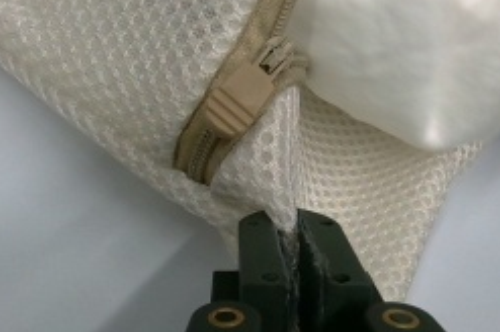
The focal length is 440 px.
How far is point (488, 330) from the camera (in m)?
0.133
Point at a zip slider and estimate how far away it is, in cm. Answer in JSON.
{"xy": [239, 100], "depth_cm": 8.7}
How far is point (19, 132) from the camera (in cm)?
13.1
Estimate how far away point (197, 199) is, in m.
0.101
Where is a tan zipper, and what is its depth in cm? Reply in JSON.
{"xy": [264, 67], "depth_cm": 9.0}
